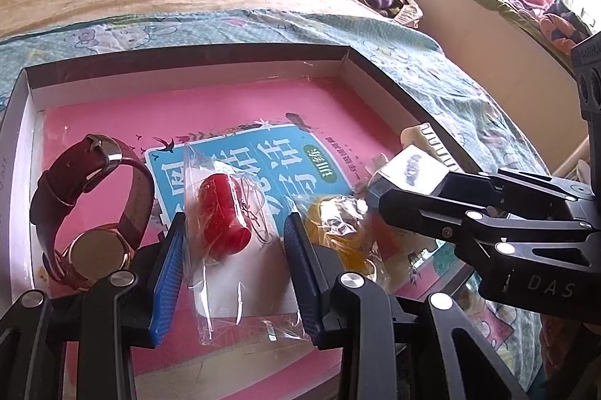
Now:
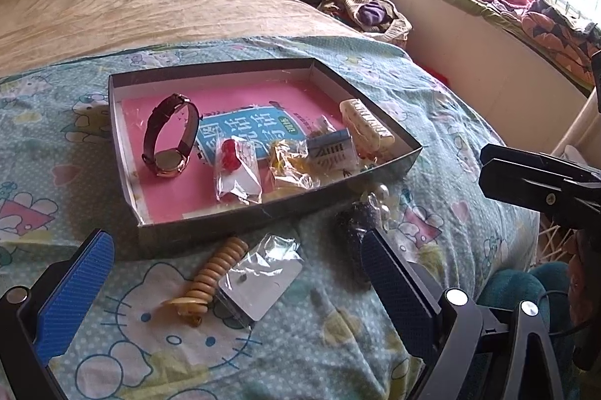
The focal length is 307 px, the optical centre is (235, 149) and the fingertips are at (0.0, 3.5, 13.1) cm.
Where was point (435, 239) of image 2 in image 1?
[506, 342]
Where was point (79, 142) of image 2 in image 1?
out of view
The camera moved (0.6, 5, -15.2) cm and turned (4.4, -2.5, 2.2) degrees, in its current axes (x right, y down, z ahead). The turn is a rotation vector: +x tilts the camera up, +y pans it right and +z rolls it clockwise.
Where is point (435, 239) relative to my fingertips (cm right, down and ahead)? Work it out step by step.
In image 1: (506, 342)
Lens distortion: too large to triangulate
Estimated depth ≈ 25.1 cm
Right of the camera ≈ 20.2 cm
Down from the camera ≈ 9.1 cm
From the fingertips = (right, down, depth) - fingertips = (20.2, 9.1, 25.1) - (0.0, 3.5, 13.1) = (20.2, 5.6, 12.0) cm
Between the fingers? no
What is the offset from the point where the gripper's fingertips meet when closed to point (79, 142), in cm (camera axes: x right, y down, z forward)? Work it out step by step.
In image 1: out of view, so can't triangulate
Estimated depth ≈ 28.7 cm
Right of the camera ≈ -16.1 cm
Down from the camera ≈ -0.8 cm
From the fingertips = (right, down, depth) - fingertips = (-16.1, -0.8, 28.7) - (0.0, 3.5, 13.1) = (-16.1, -4.3, 15.6) cm
Between the fingers? no
